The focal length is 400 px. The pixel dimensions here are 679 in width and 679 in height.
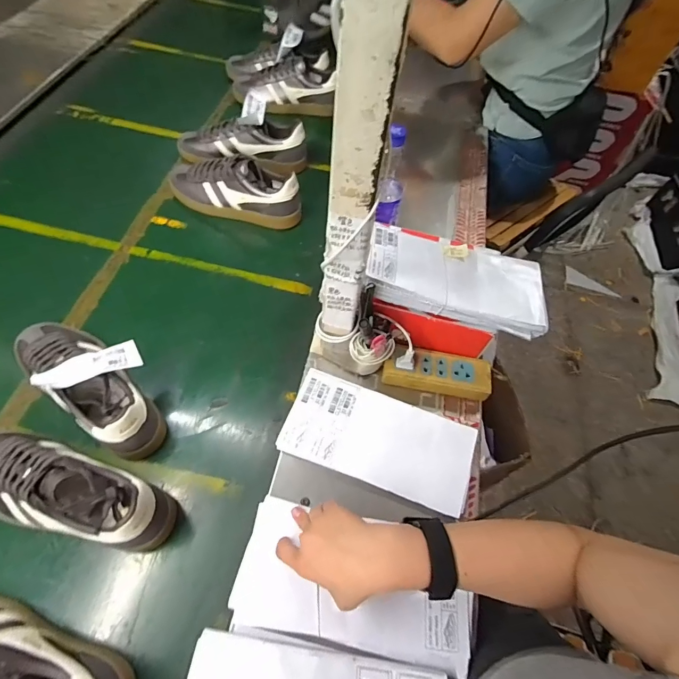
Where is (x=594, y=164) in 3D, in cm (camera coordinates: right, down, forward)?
(100.8, -69.1, 157.2)

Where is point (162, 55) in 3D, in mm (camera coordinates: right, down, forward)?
(-481, -770, 1078)

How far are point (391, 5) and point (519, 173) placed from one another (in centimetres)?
87.4

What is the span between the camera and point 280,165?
2.754ft

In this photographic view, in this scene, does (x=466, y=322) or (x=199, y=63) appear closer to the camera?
(x=466, y=322)

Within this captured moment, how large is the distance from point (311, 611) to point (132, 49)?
133.9 cm

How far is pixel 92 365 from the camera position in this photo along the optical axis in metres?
0.499

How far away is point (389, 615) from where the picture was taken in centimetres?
42.4

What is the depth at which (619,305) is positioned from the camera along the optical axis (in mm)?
1639

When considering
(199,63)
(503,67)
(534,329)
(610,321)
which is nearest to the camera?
(534,329)

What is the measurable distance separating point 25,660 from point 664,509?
1545 mm

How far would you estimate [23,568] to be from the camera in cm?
46.5

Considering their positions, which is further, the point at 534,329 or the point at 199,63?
the point at 199,63

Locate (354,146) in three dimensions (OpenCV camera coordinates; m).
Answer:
(0.012, -0.152, 0.313)

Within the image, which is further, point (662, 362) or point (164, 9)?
point (662, 362)

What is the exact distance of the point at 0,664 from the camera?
14.04 inches

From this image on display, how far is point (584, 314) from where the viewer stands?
5.020 feet

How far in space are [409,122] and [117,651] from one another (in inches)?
52.62

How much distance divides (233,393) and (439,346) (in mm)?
315

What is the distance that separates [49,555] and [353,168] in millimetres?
550

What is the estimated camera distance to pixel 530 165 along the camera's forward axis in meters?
0.969

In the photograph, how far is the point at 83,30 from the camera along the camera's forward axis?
1064 mm

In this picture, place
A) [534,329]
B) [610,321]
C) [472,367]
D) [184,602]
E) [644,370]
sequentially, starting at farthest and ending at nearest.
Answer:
[610,321], [644,370], [472,367], [534,329], [184,602]
